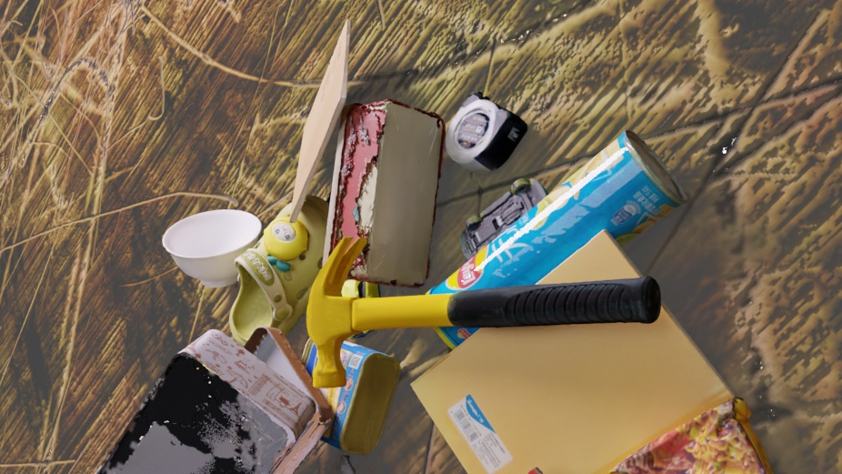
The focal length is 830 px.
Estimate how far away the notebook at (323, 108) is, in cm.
88.4
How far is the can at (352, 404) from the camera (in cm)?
79.8
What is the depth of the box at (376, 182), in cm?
78.1
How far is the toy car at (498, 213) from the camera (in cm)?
71.6
